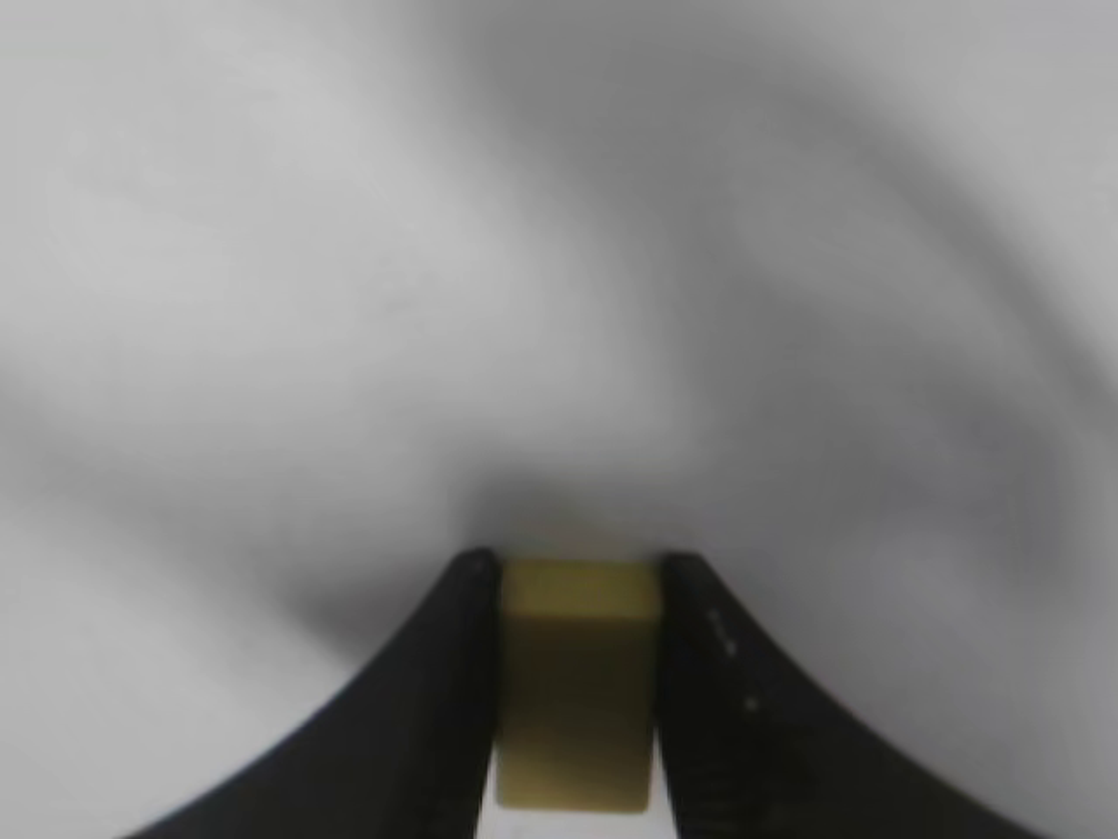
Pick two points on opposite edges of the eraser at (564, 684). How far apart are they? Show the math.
True span: about 1.9 cm
Opposite edges: (501, 682), (654, 689)
Apparent span = sqrt((654 - 501)^2 + (689 - 682)^2) = 153 px
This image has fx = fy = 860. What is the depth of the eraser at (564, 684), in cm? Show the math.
Depth = focal length * true span / apparent span = 860 * 1.9 / 153 = 10.7 cm
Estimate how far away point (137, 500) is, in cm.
11.4
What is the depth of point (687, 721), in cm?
10.0
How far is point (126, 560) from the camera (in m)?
0.117
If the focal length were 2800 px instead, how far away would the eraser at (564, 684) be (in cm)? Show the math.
Depth = focal length * true span / apparent span = 2800 * 1.9 / 153 = 34.8 cm
